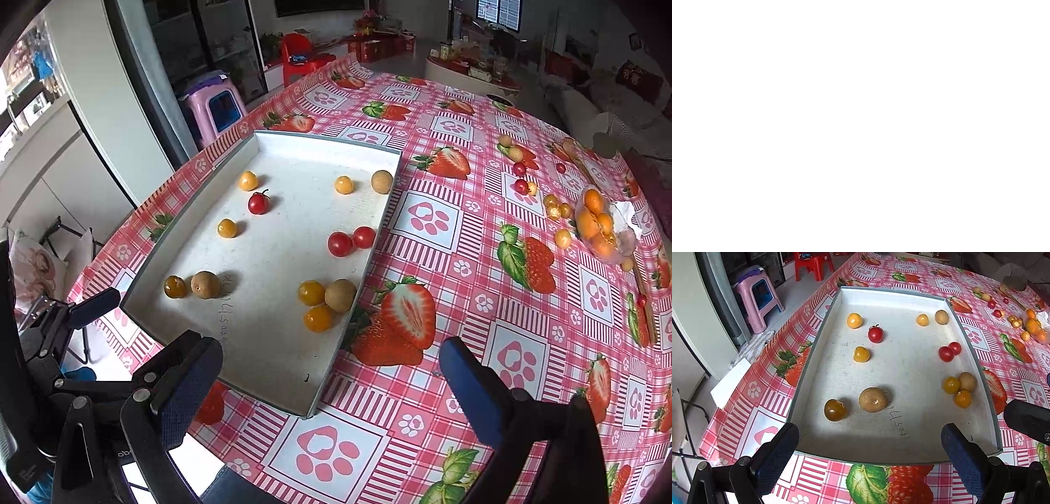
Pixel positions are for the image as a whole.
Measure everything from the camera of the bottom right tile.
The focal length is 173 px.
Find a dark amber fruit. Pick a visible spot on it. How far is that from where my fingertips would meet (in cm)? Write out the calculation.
Where the fingertips would meet: at (869, 419), depth ≈ 13.1 cm
Dark amber fruit: at (835, 409), depth ≈ 16.2 cm
Ahead = object depth - fingertip depth = 16.2 - 13.1 = 3.1 cm
Right of the fingertips ≈ -3.3 cm
Down from the fingertips ≈ -0.1 cm
Distance = √(ahead² + right² + down²) = √(3.1² + (-3.3)² + (-0.1)²) = 4.5 cm
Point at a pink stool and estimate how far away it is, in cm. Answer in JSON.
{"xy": [759, 297], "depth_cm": 110.6}
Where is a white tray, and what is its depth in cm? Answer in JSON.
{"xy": [896, 452], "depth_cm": 15.6}
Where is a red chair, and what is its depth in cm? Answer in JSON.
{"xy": [812, 259], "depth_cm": 154.7}
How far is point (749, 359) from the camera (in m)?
0.98
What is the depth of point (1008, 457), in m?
0.14
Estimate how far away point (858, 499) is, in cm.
12.7
